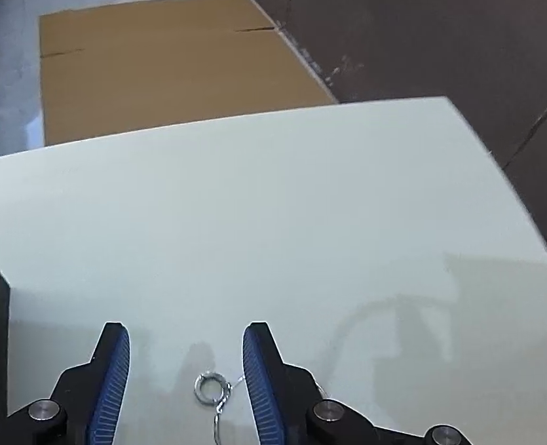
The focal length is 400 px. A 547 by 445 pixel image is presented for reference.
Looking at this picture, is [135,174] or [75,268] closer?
[75,268]

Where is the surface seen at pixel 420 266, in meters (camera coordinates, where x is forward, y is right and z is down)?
(0.204, 0.079, 0.022)

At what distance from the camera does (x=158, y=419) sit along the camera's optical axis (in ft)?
0.443

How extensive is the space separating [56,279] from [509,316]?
23.9 cm

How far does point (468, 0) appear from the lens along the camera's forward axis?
0.553m

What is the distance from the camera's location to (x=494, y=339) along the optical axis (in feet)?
0.631

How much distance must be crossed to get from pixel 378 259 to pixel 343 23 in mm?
821

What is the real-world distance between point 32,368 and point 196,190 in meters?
0.113

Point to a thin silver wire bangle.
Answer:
[231,436]

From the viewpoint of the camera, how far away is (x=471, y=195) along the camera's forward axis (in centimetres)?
24.3

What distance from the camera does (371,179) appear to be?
22.7 centimetres

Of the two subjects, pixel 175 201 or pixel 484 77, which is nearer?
pixel 175 201

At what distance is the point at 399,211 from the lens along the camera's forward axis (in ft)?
0.724

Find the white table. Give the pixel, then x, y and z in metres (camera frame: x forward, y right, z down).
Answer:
(312,200), at (0.209, 0.020, -0.011)

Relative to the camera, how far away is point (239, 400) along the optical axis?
148mm

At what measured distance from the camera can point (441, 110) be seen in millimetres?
284

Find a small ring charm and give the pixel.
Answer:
(208, 388)

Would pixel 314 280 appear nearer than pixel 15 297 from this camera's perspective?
No

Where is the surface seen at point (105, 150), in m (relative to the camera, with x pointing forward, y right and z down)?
(0.195, -0.086, -0.038)

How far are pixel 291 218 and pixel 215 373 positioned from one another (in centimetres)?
8.4
